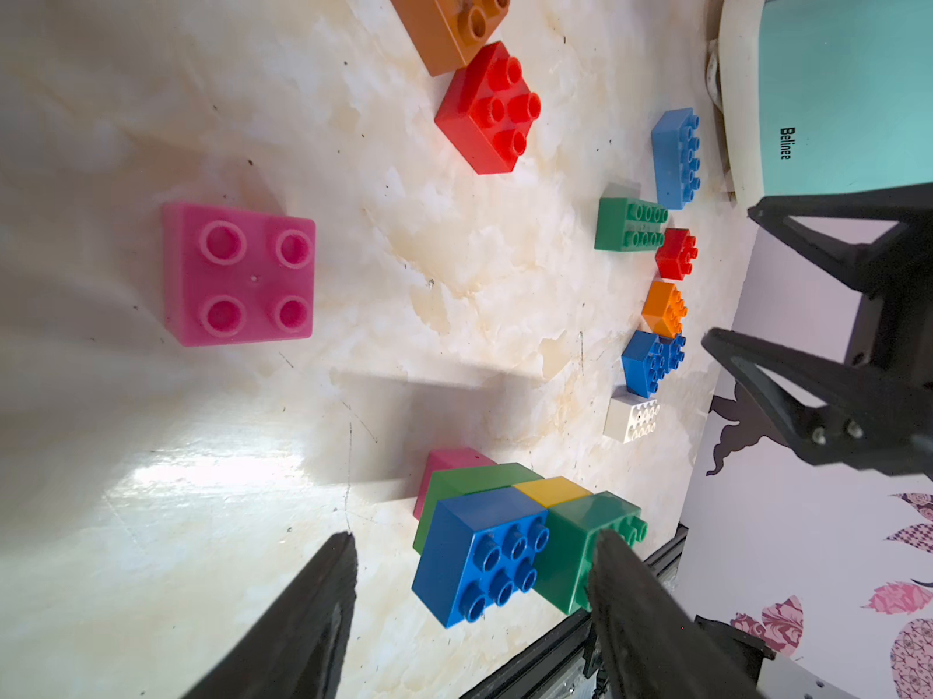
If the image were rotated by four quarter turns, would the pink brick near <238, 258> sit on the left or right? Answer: left
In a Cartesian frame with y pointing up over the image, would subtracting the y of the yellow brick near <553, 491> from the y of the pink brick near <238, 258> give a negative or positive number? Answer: positive
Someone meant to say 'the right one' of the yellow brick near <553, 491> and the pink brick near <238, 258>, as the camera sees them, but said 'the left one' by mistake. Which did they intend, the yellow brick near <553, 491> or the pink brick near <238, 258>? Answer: the yellow brick
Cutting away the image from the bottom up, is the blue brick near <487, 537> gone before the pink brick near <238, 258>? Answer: yes
